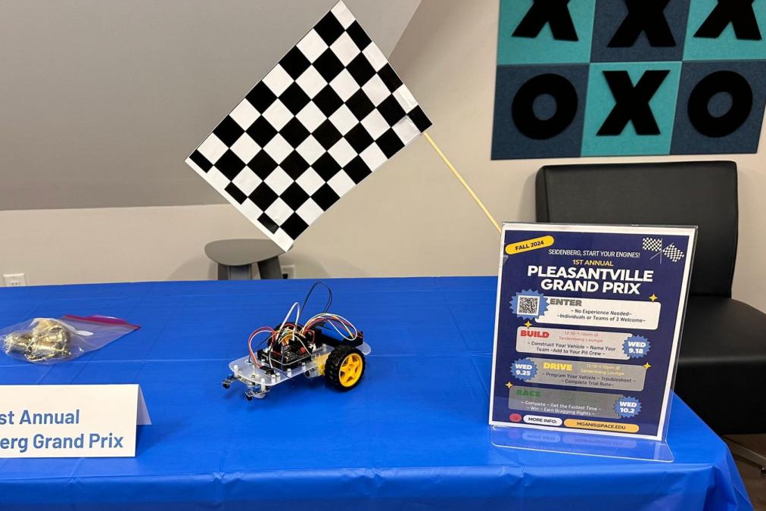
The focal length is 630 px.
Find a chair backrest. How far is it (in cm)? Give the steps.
Pixel: (653, 207)
Edge pixels: (537, 176), (736, 229)
Apparent span = √((736 - 537)² + (229 - 176)²) = 206 px
Actual span ≈ 55.3 cm
Distance from the camera = focal length × actual span / apparent span = 630 × 55.3 / 206 = 169.1 cm
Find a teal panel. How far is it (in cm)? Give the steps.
Pixel: (628, 134)
Edge pixels: (582, 150), (679, 70)
Apparent span = √((679 - 582)² + (150 - 70)²) = 126 px
Actual span ≈ 35.1 cm
Distance from the camera = focal length × actual span / apparent span = 630 × 35.1 / 126 = 175.5 cm
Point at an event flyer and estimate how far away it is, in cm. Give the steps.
Pixel: (588, 327)
Edge pixels: (552, 428), (624, 225)
Apparent span = √((624 - 552)² + (428 - 225)²) = 215 px
Actual span ≈ 27.8 cm
Distance from the camera = focal length × actual span / apparent span = 630 × 27.8 / 215 = 81.5 cm
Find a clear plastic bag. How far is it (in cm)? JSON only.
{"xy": [58, 336], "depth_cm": 103.6}
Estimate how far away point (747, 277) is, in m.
1.97
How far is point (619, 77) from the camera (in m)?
1.71
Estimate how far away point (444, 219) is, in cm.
192.9
